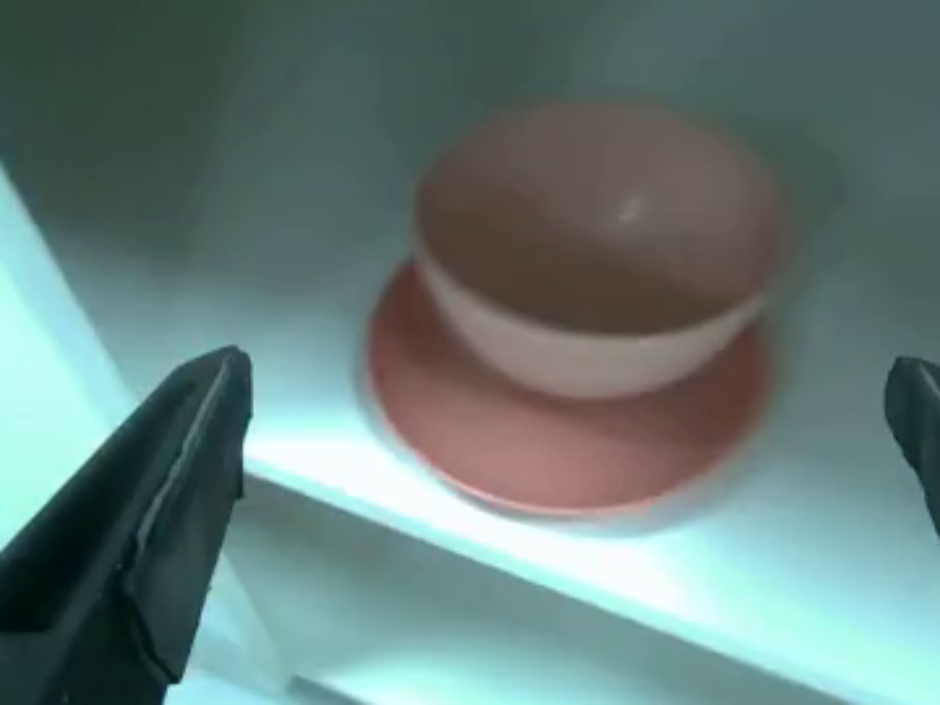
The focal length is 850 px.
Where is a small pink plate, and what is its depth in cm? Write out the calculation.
Location: (552, 455)
Edge pixels: (368, 371), (742, 435)
Size in pixels = √((742 − 368)² + (435 − 371)²) = 379 px
Physical size ≈ 16.3 cm
Distance from the camera = focal length × physical size / size in pixels = 850 × 16.3 / 379 = 36.6 cm
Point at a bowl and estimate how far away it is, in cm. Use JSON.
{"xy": [580, 280], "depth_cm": 40.1}
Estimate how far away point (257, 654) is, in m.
0.528
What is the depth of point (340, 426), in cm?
37.1
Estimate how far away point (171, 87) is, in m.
0.516
